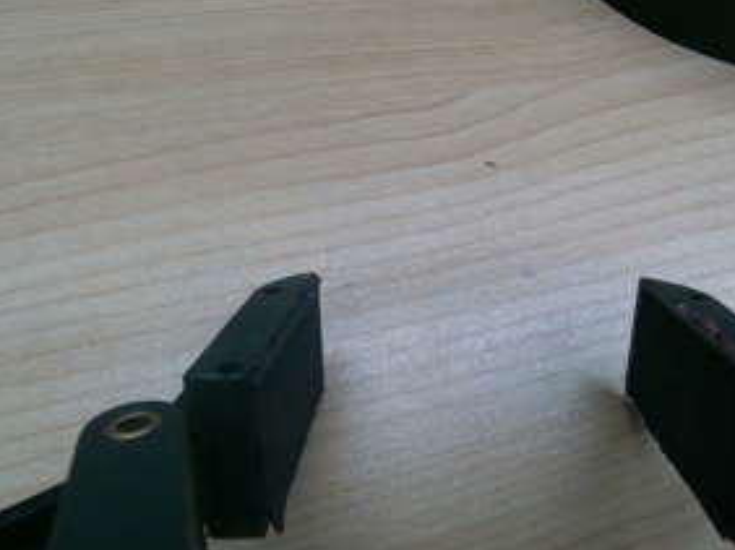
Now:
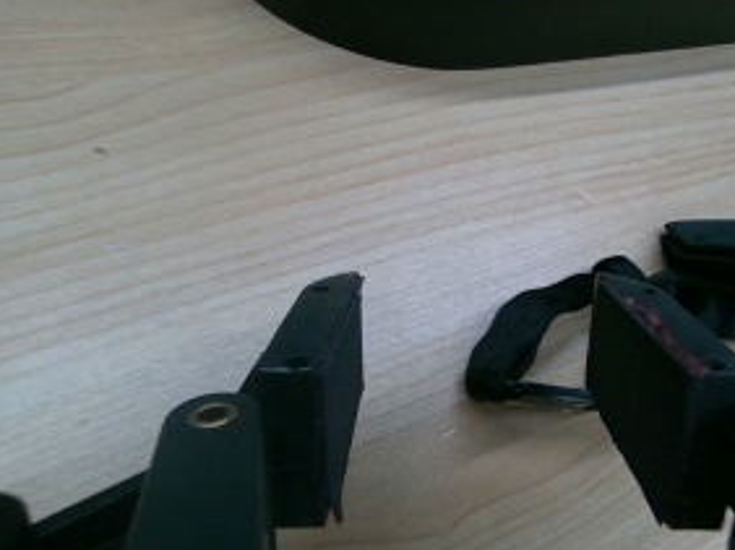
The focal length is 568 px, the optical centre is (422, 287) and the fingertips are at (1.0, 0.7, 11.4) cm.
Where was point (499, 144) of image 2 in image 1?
out of view
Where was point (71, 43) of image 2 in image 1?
[445, 52]
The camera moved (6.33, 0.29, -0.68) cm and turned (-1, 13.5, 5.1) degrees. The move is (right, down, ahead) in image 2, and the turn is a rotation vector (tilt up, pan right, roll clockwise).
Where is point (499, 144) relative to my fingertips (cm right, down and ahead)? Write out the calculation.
In image 1: out of view, so can't triangulate
Depth by eye: about 17.2 cm
Right of the camera = (x - centre x) * depth / focal length = (499 - 422) * 17.2 / 568 = 2.3 cm
Down from the camera = (y - centre y) * depth / focal length = (144 - 287) * 17.2 / 568 = -4.3 cm
Offset = (right, down, depth) - fingertips = (2.3, -4.3, 17.2) - (1.0, 0.7, 11.4) = (1.3, -5.0, 5.8) cm
Between the fingers? no
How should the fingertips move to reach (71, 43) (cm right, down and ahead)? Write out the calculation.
In image 1: (445, 52)
Lens distortion: small
With the camera's turn undone = (445, 52) rotated by (1, -13.5, -5.1) degrees = (287, 40)
Disparity in x = 287 - 71 = 216 px
Pixels from centre = 287 - 422 = -135 px
Depth = (focal length * move right - pixels from centre * move ahead) / disparity = (568 * 6.33 - (-135) * (-0.68)) / 216 = (3595.44 - 91.8) / 216 = 3503.64 / 216 = 16.2 cm
Right of the camera: about -10.1 cm
Down from the camera: about -7.1 cm
Offset = (right, down, depth) - fingertips = (-10.1, -7.1, 16.2) - (1.0, 0.7, 11.4) = (-11.1, -7.8, 4.8) cm
Between the fingers? no
